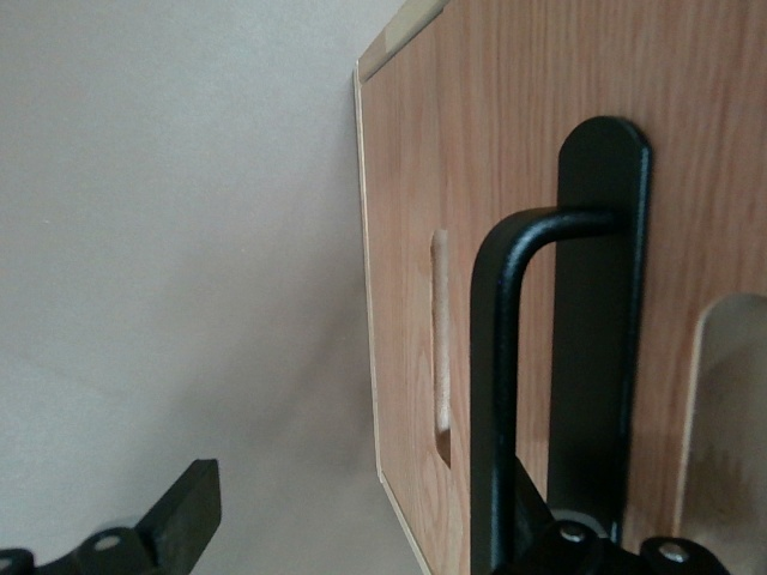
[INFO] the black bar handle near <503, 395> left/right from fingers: right 4 centimetres
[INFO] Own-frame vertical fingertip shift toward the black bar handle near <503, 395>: up
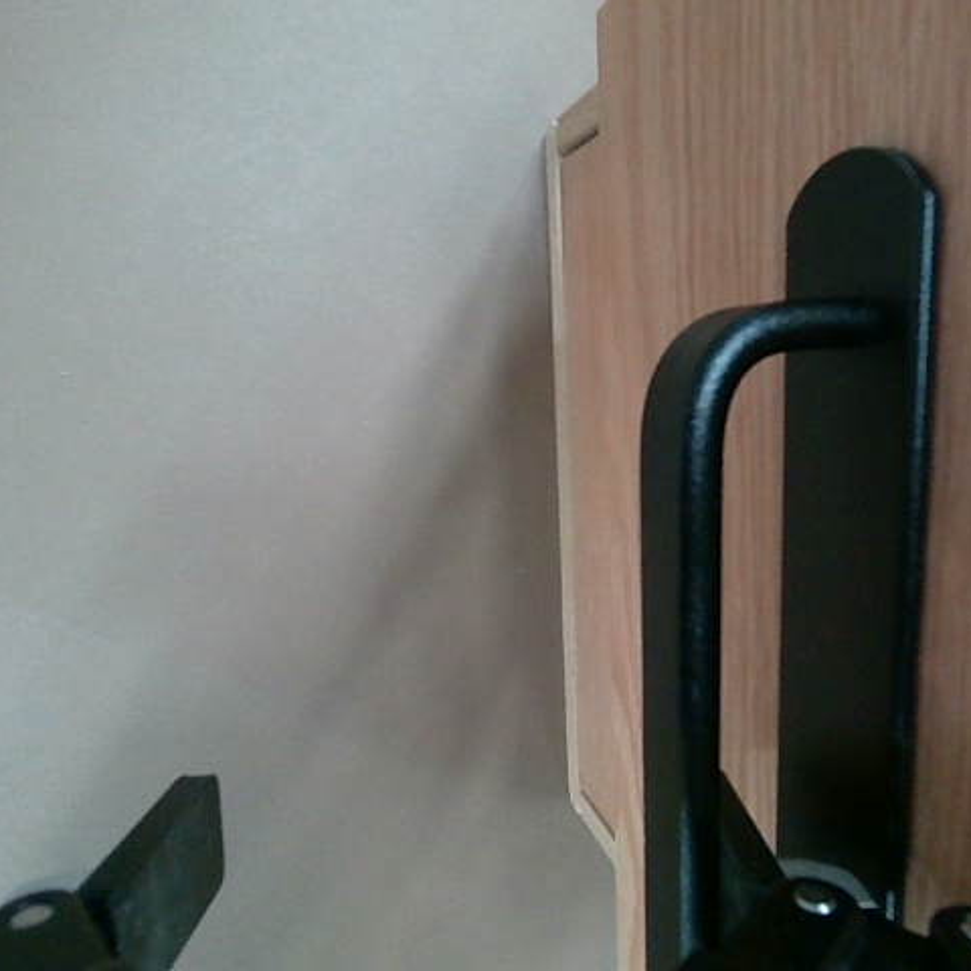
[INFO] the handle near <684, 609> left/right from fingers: right 4 centimetres
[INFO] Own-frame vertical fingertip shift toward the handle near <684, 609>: up
